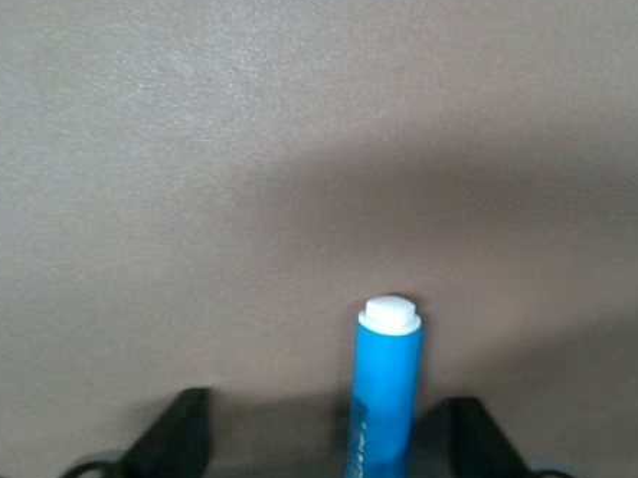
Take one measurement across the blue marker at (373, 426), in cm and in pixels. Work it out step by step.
True span ≈ 1.5 cm
Edges: (349, 424), (409, 430)
Span in pixels = √((409 − 349)² + (430 − 424)²) = 60 px
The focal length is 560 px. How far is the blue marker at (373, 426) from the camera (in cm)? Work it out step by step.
Depth = focal length × true span / span in pixels = 560 × 1.5 / 60 = 14.0 cm
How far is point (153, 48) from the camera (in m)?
0.137
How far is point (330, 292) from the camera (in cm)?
14.4
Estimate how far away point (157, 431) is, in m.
0.130
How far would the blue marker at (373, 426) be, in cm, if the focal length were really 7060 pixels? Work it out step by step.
Depth = focal length × true span / span in pixels = 7060 × 1.5 / 60 = 176.5 cm
